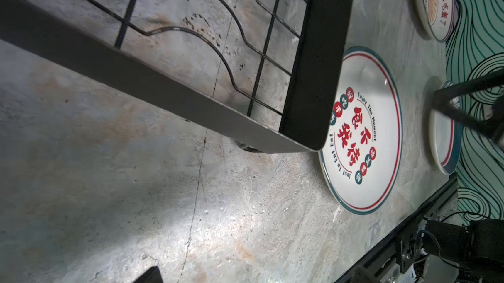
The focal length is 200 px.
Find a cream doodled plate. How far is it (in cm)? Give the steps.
Position in the image: (360, 152)
Endpoints: (346, 209), (383, 63)
Apparent size = sqrt((383 - 346)^2 + (209 - 63)^2) = 151 px
Real size ≈ 21.3 cm
Depth = focal length * real size / apparent size = 200 * 21.3 / 151 = 28.2 cm
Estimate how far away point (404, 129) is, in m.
0.373
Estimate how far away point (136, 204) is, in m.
0.136
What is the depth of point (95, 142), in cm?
12.3
